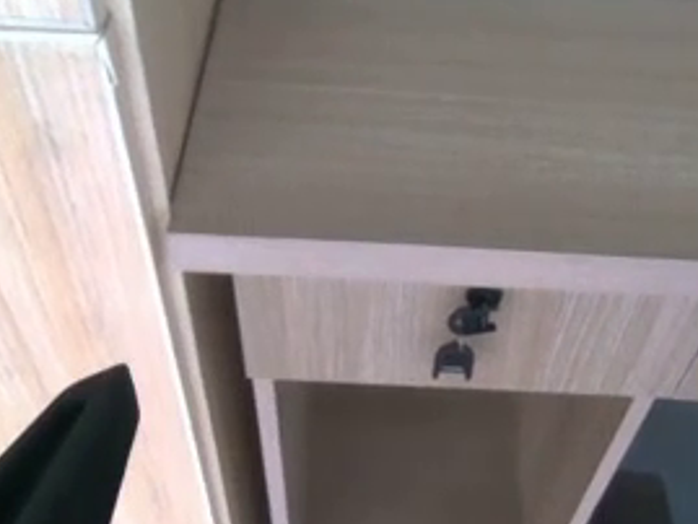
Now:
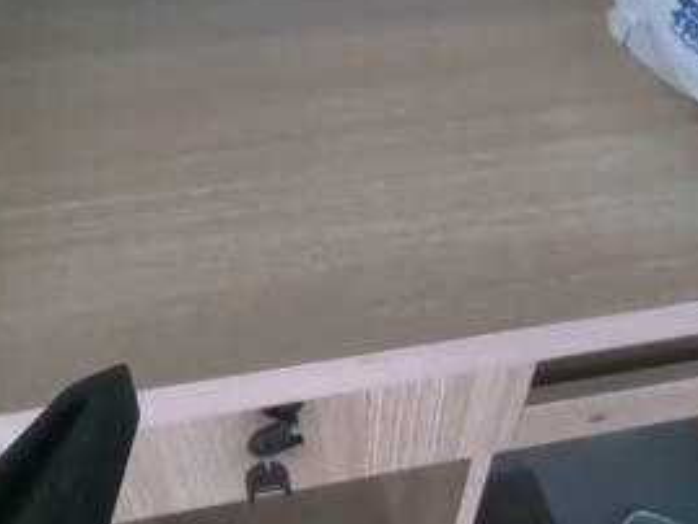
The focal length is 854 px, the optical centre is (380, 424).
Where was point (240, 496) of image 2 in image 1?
[422, 378]
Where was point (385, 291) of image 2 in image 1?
[599, 209]
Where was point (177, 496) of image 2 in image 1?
[366, 365]
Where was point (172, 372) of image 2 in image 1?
[405, 234]
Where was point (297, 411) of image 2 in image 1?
[497, 300]
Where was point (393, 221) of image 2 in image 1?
[616, 154]
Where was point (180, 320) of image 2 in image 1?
[416, 196]
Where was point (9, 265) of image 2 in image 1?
[280, 127]
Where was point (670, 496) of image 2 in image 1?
out of view
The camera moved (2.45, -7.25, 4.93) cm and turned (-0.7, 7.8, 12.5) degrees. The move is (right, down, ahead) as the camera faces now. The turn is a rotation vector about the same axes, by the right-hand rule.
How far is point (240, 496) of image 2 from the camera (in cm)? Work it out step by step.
In image 1: (422, 378)
Lens distortion: small
Without the rotation = (422, 378) rotated by (0.7, -7.8, -12.5) degrees = (294, 372)
Disparity in y = 372 - 496 = -124 px
Pixels from centre = 372 - 424 = -52 px
Depth = (focal length × move down - pixels from centre × move ahead) / disparity = (854 × (-7.25) - (-52) × 4.93) / (-124) = (-6191.5 - (-256.36)) / (-124) = -5935.14 / (-124) = 47.9 cm
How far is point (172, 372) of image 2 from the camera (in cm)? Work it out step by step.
In image 1: (405, 234)
Lens distortion: small
Without the rotation = (405, 234) rotated by (0.7, -7.8, -12.5) degrees = (246, 233)
Disparity in y = 233 - 372 = -139 px
Pixels from centre = 233 - 424 = -191 px
Depth = (focal length × move down - pixels from centre × move ahead) / disparity = (854 × (-7.25) - (-191) × 4.93) / (-139) = (-6191.5 - (-941.63)) / (-139) = -5249.87 / (-139) = 37.8 cm
